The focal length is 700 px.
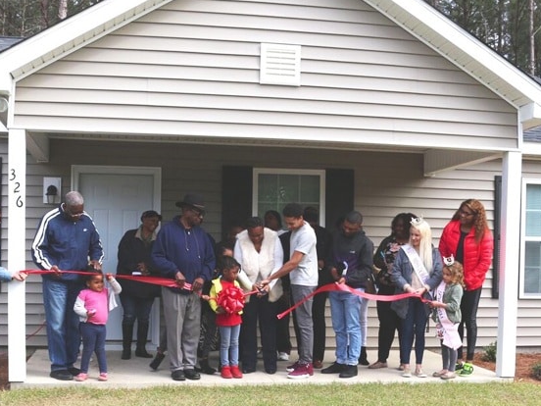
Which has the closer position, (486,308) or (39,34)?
(39,34)

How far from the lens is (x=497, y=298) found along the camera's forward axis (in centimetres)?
930

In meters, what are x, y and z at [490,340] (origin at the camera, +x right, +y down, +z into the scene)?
(2.88, 1.80, 9.29)

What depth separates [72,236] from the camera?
255 inches

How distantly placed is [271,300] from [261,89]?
81.3 inches

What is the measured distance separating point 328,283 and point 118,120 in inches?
106

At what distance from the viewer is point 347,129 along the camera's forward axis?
6764 millimetres

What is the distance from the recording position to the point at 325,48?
22.0ft

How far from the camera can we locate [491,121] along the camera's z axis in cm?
707

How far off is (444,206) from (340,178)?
1.52 m

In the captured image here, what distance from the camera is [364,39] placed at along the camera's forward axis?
678cm

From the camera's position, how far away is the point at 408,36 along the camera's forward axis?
6.85 m

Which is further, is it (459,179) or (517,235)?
(459,179)

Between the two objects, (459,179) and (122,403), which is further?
(459,179)

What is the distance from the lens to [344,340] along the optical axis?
22.9 feet

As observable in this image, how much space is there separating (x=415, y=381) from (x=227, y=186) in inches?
124

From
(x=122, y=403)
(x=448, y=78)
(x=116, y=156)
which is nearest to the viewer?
(x=122, y=403)

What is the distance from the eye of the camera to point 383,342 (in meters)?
7.45

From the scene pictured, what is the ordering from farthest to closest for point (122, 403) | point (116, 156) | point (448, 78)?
1. point (116, 156)
2. point (448, 78)
3. point (122, 403)

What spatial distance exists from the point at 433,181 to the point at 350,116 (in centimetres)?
282

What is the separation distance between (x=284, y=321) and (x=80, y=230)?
8.18 feet

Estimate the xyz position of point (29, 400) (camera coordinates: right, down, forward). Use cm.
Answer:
(-202, 166, 587)

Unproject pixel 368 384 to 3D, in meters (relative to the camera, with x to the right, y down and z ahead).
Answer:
(0.92, 1.72, 6.70)
